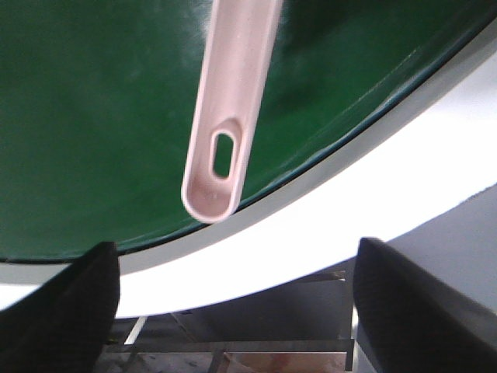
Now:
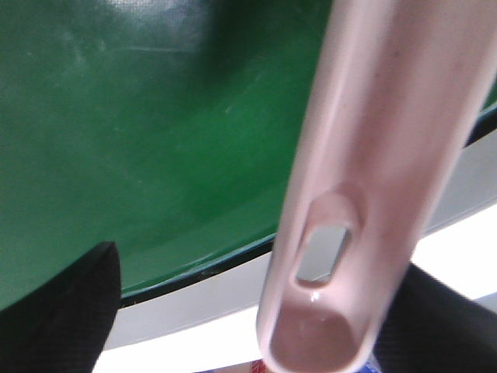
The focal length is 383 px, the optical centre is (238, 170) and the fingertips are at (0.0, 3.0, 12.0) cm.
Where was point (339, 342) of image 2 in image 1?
[224, 203]
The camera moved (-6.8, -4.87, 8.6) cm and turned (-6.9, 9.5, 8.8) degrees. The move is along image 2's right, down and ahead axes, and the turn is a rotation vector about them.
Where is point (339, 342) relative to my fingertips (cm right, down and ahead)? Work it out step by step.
In image 1: (224, 203)
Lens distortion: small
Corrected for the turn = (224, 203) rotated by (6.9, -9.5, -8.8) degrees = (162, 164)
Parallax in y = 164 − 342 = -178 px
Pixels from centre = 164 − 170 = -6 px
Depth = (focal length × move down − pixels from centre × move ahead) / parallax = (383 × (-4.87) − (-6) × 8.6) / (-178) = (-1865.21 − (-51.6)) / (-178) = -1813.61 / (-178) = 10.2 cm
Right of the camera = (x − centre x) × depth / focal length = (339 − 238) × 10.2 / 383 = 2.7 cm
Down from the camera = (y − centre y) × depth / focal length = (342 − 170) × 10.2 / 383 = 4.6 cm
Offset = (right, down, depth) − fingertips = (2.7, 4.6, 10.2) − (0.0, 3.0, 12.0) = (2.7, 1.6, -1.8) cm
Between the fingers? maybe
